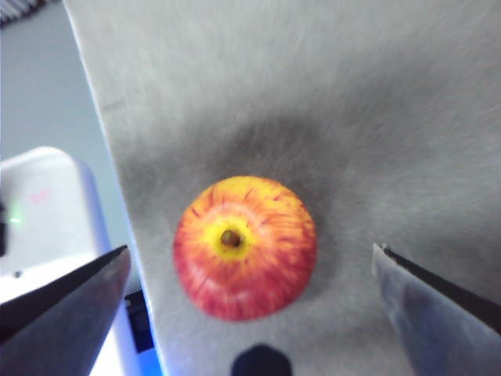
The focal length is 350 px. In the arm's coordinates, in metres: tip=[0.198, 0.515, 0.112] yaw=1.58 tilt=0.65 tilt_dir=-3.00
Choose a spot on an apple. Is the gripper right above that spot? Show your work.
Apple: pixel (245, 247)
Where the gripper would land: (260, 258)
Error right in the picture ~ -0.007 m
Error up in the picture ~ 0.005 m
Picture right, in the arm's axes = (cos(yaw), sin(yaw)) = (cos(1.58), sin(1.58)) = (-0.009, 1.000)
Picture up, in the arm's axes = (-sin(yaw), cos(yaw)) = (-1.000, -0.009)
Move = error right * picture right + error up * picture up = -0.007 * (-0.009, 1.000) + 0.005 * (-1.000, -0.009) = (-0.005, -0.007) m
Goal = tip + move = (0.198, 0.515) + (-0.005, -0.007) = (0.193, 0.508) m
Distance to move = sqrt((-0.005)**2 + (-0.007)**2) = 0.009 m
Lined up (within 0.02 m)? 0.009 < 0.02, so yes
